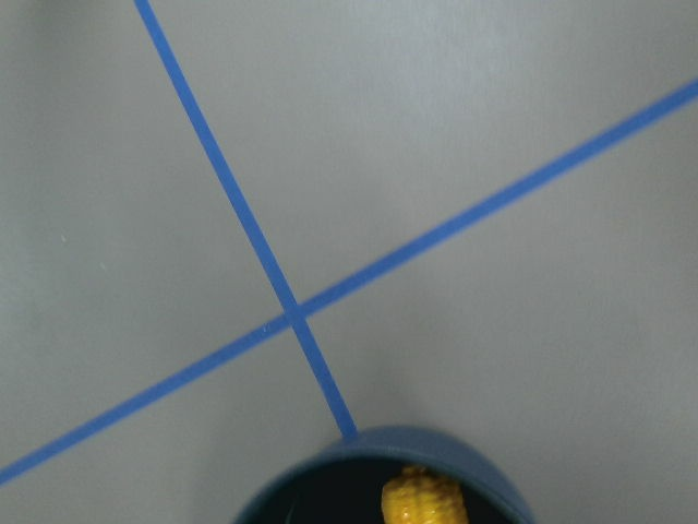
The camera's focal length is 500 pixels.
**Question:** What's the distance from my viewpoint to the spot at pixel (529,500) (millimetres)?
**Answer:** Roughly 288 mm.

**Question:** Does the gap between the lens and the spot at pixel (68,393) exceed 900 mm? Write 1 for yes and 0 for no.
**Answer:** 0

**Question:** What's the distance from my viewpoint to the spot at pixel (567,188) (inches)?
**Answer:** It's 11.8 in away.

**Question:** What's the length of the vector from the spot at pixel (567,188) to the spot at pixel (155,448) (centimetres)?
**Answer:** It comes to 31.4 cm.

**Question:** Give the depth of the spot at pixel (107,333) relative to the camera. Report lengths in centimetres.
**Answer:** The depth is 35.6 cm.

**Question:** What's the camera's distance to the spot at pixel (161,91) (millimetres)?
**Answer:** The camera is 368 mm from the spot at pixel (161,91).

